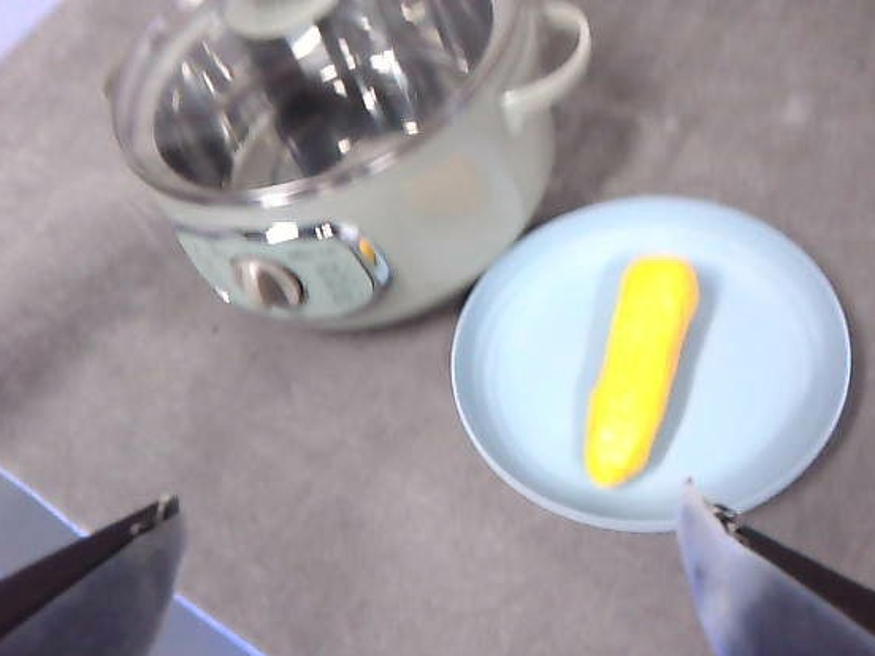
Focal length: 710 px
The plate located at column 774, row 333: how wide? 19.9 cm.
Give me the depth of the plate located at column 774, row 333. 37.7 cm.
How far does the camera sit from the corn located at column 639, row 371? 35.5 cm.
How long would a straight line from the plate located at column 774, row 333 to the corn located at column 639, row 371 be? 8.2 cm.
